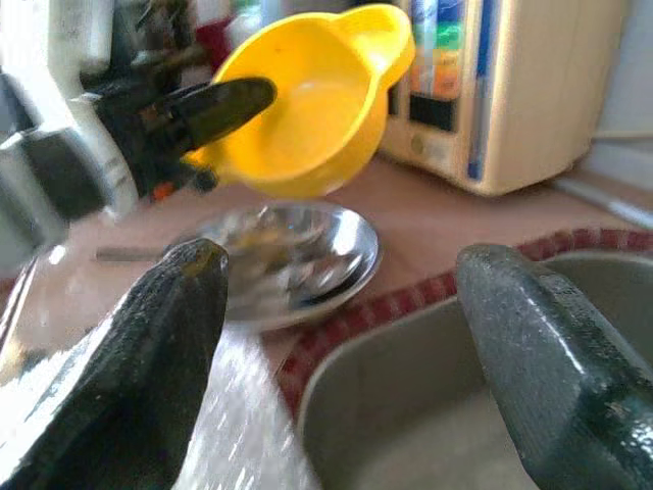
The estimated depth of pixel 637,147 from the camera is 39.0cm.
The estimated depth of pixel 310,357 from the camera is 25.8cm.
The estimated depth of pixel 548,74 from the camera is 33.1cm.
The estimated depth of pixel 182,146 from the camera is 24.7cm.
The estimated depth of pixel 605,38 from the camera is 35.2cm.
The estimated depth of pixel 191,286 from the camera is 7.7cm.
